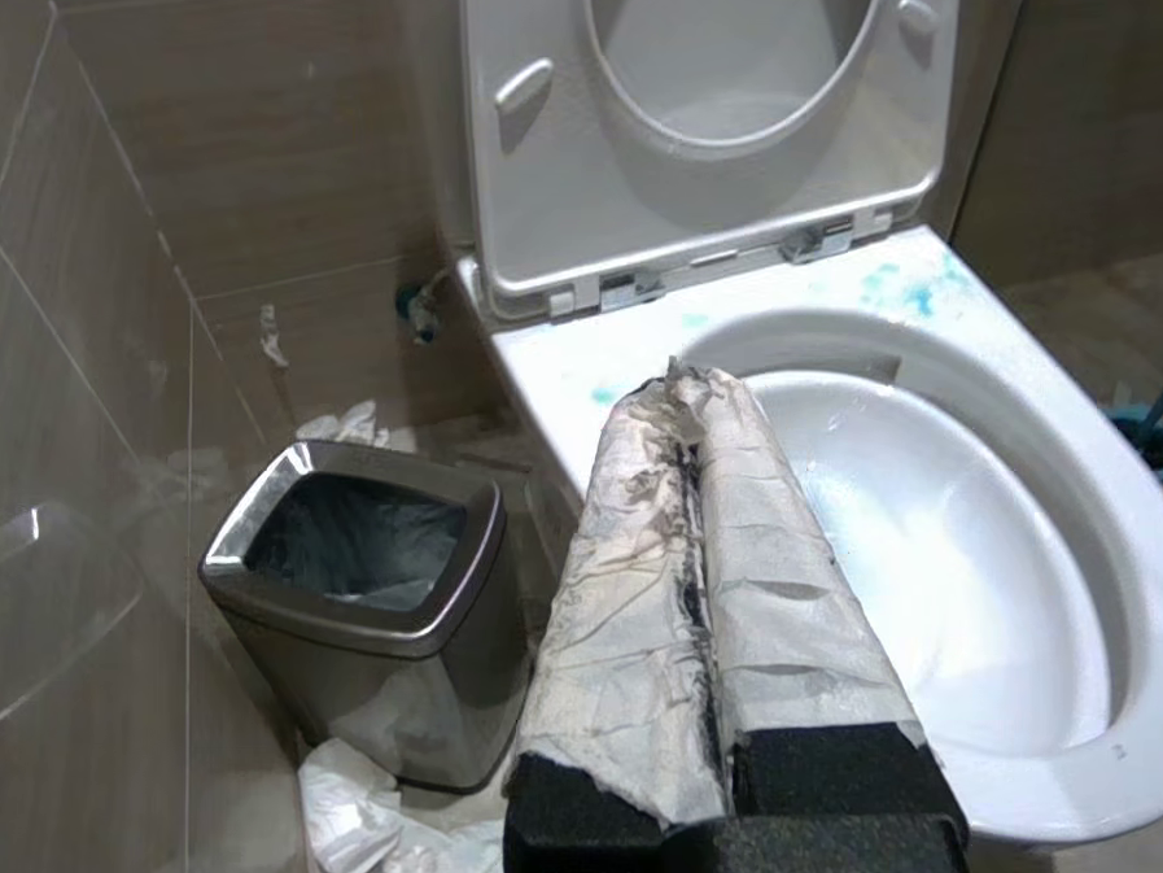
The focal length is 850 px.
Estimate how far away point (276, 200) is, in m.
0.90
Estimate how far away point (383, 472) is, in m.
0.74
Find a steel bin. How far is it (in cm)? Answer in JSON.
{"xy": [358, 609], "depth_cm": 64.1}
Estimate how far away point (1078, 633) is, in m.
0.54
